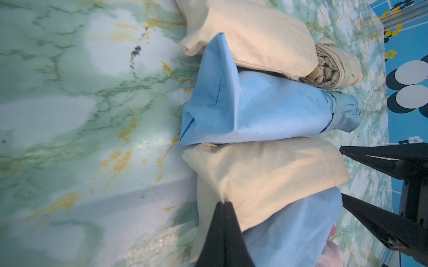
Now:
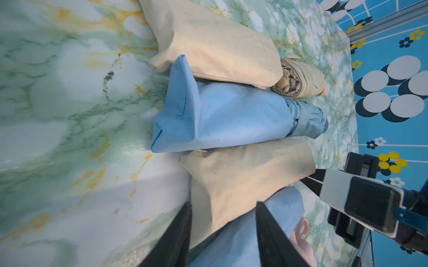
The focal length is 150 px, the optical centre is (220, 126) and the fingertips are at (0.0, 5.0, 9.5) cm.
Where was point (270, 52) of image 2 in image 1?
[305, 37]
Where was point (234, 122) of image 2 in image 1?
[273, 114]
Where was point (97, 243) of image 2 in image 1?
[124, 228]
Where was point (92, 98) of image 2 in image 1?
[119, 74]
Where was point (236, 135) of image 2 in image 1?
[275, 128]
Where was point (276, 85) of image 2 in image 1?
[308, 75]
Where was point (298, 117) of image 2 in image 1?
[334, 111]
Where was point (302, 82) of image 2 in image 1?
[339, 71]
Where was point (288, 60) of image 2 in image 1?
[323, 47]
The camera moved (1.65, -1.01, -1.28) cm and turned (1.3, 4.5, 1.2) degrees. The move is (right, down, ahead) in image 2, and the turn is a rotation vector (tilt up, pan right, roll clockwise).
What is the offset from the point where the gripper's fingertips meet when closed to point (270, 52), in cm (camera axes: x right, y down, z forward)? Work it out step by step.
Match in image 1: (305, 37)
Lens distortion: small
Without the rotation = (305, 37) rotated by (-1.3, -4.5, -1.2) degrees = (287, 43)
Disparity in x = 287 - 270 = 17 px
Pixels from centre = 287 - 220 = 67 px
Depth = (focal length × move right - pixels from centre × move ahead) / disparity = (150 × 1.65 - 67 × (-1.28)) / 17 = (247.5 - (-85.76)) / 17 = 333.26 / 17 = 19.6 cm
Right of the camera ≈ 6.6 cm
Down from the camera ≈ -9.0 cm
From the fingertips = (right, down, depth) - fingertips = (6.6, -9.0, 19.6) - (0.0, 5.0, 9.5) = (6.6, -14.0, 10.1) cm
Between the fingers? no
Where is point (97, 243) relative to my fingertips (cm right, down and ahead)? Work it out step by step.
Match in image 1: (124, 228)
Lens distortion: small
Without the rotation = (124, 228) rotated by (-1.3, -4.5, -1.2) degrees = (107, 241)
Disparity in x = 107 - 97 = 10 px
Pixels from centre = 107 - 220 = -113 px
Depth = (focal length × move right - pixels from centre × move ahead) / disparity = (150 × 1.65 - (-113) × (-1.28)) / 10 = (247.5 - 144.64) / 10 = 102.86 / 10 = 10.3 cm
Right of the camera ≈ -8.5 cm
Down from the camera ≈ 7.6 cm
From the fingertips = (right, down, depth) - fingertips = (-8.5, 7.6, 10.3) - (0.0, 5.0, 9.5) = (-8.5, 2.6, 0.8) cm
Between the fingers? no
